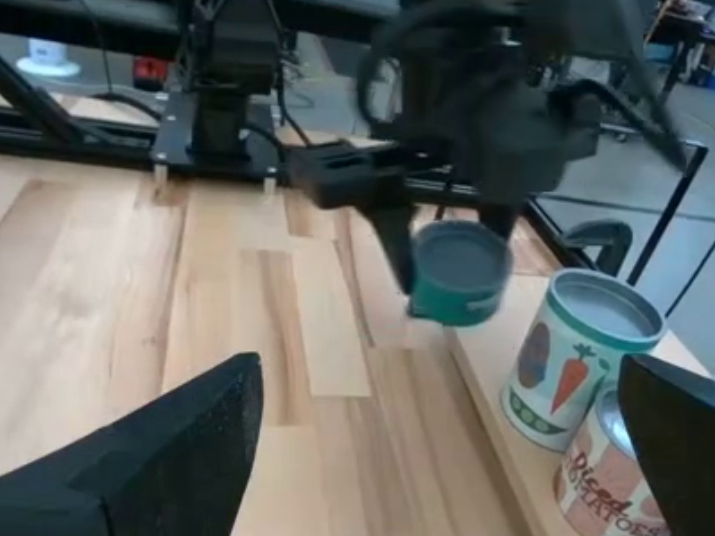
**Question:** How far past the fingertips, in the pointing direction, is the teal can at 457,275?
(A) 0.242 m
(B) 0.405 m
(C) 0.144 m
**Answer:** A

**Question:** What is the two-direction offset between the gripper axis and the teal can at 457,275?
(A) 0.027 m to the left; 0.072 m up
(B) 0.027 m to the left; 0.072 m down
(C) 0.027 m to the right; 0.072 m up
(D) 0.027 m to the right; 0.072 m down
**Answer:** D

